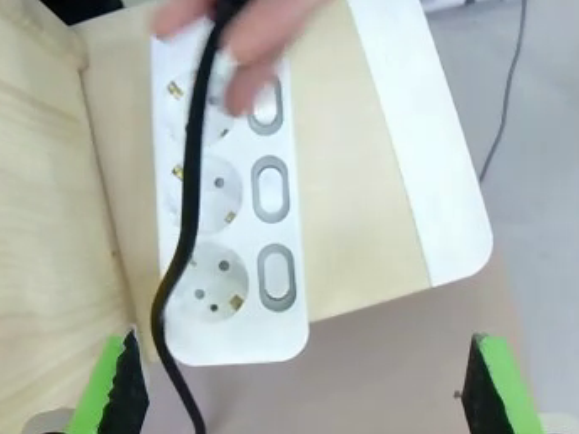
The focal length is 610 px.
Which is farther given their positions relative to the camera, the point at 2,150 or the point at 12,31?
the point at 12,31

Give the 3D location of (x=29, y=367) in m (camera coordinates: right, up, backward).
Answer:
(-0.084, -0.050, -0.183)

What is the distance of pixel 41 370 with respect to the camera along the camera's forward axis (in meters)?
0.19

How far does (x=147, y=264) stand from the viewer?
12.83 inches

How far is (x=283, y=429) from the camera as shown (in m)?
0.38

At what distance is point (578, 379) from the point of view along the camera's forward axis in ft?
4.30

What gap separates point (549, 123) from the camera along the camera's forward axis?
4.339ft

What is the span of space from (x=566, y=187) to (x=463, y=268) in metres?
1.14

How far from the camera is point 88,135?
1.050 feet

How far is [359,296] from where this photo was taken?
1.072ft

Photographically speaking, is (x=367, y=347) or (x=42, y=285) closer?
(x=42, y=285)

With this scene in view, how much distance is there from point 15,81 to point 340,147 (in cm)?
17.3

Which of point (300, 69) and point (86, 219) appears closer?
point (86, 219)

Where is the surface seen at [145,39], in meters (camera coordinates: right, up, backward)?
(-0.082, 0.101, -0.331)

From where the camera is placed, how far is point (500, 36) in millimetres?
1328

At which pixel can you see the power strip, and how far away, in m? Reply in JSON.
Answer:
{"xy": [228, 219], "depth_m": 0.289}

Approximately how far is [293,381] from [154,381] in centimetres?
9.0

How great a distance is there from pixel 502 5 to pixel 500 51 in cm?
11.6
